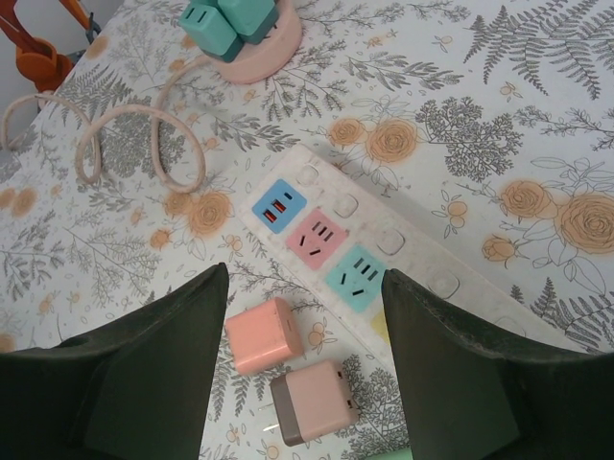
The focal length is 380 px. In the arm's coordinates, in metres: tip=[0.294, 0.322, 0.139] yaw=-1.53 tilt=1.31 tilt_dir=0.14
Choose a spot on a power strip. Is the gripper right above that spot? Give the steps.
Power strip: pixel (398, 251)
Where the gripper would land: (365, 319)
Error right in the image ≈ 0.025 m
Error up in the image ≈ 0.041 m
Image right, in the arm's axes = (cos(yaw), sin(yaw)) = (cos(-1.53), sin(-1.53)) = (0.041, -0.999)
Image up, in the arm's axes = (-sin(yaw), cos(yaw)) = (0.999, 0.041)
Move = error right · image right + error up · image up = 0.025 · (0.041, -0.999) + 0.041 · (0.999, 0.041) = (0.042, -0.023) m
Target = tip + move = (0.294, 0.322) + (0.042, -0.023) = (0.336, 0.299) m
Distance to move = √(0.042² + (-0.023)²) = 0.048 m
Lined up (within 0.02 m)? 0.048 ≥ 0.02, so no
